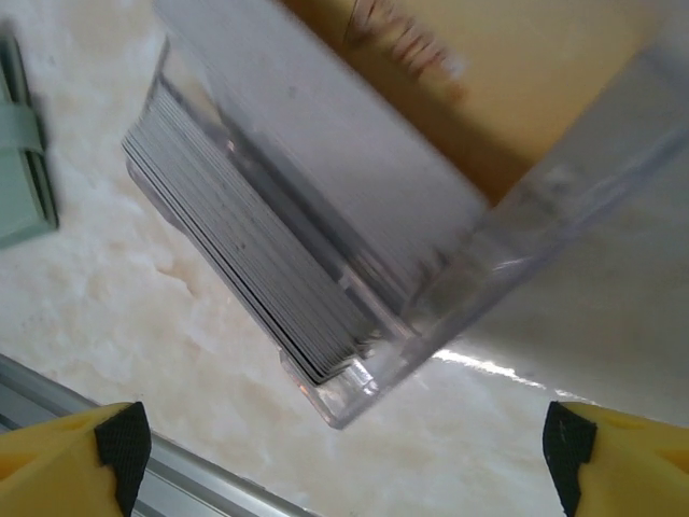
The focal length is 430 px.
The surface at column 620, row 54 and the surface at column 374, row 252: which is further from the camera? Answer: The surface at column 620, row 54
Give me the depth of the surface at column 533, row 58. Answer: 0.118 meters
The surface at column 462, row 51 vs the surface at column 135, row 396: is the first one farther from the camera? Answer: No
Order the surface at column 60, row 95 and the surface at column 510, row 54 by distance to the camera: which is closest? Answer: The surface at column 510, row 54
